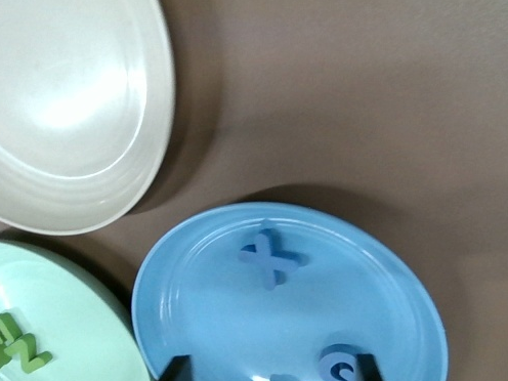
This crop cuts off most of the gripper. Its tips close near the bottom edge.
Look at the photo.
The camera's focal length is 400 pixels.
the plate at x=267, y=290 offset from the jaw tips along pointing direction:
85mm
